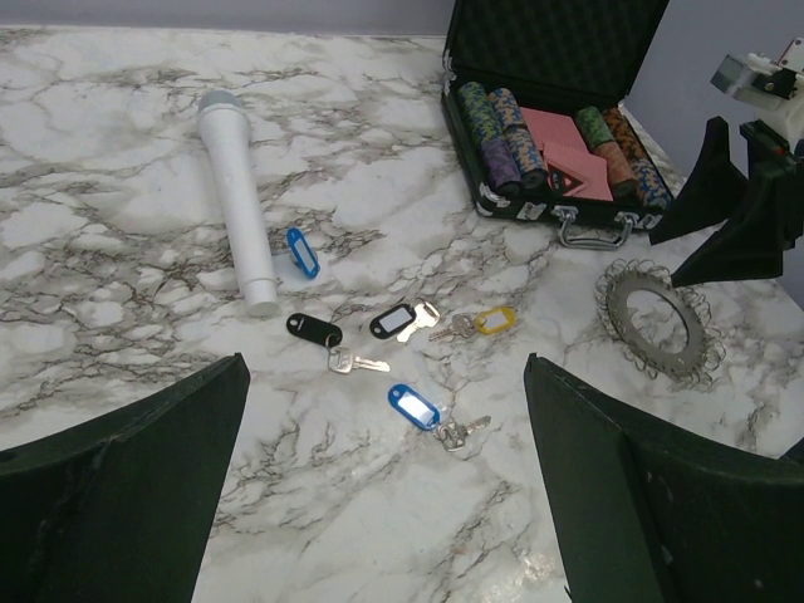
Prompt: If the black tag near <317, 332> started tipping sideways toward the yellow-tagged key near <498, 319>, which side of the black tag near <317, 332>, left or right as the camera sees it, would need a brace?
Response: right

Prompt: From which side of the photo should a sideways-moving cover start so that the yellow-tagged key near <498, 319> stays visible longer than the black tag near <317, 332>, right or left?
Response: left

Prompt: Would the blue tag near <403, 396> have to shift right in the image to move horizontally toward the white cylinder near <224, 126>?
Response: no

